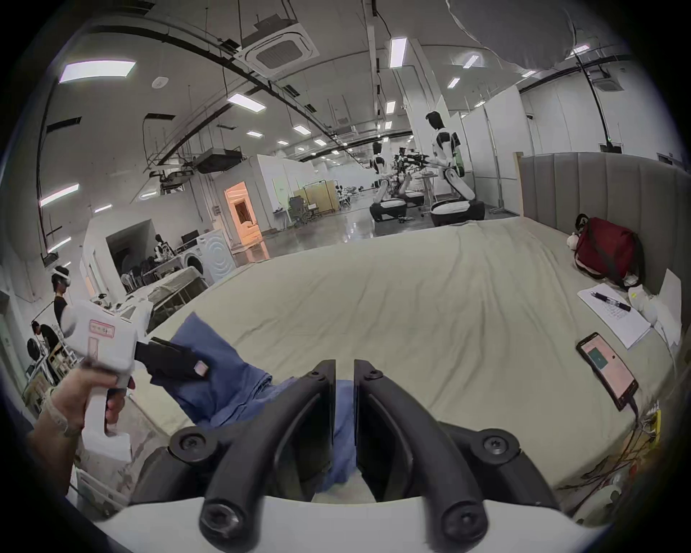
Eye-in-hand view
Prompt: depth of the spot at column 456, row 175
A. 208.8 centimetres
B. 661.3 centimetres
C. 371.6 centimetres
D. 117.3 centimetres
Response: A. 208.8 centimetres

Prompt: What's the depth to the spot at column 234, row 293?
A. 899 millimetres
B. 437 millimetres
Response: A. 899 millimetres

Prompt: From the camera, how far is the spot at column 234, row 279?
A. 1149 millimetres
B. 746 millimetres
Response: A. 1149 millimetres

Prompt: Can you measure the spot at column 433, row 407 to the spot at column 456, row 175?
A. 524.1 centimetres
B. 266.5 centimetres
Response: B. 266.5 centimetres

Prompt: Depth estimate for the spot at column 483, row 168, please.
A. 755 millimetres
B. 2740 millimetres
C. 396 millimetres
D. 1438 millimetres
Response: B. 2740 millimetres

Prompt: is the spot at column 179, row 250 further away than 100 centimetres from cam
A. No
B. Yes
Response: B. Yes

